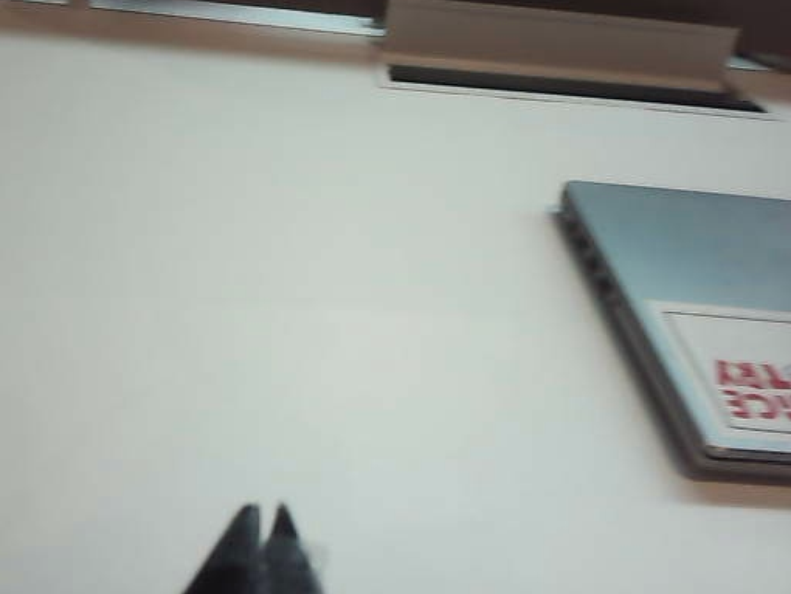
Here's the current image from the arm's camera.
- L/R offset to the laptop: 20.6 centimetres right.
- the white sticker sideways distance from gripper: 20.1 centimetres right.
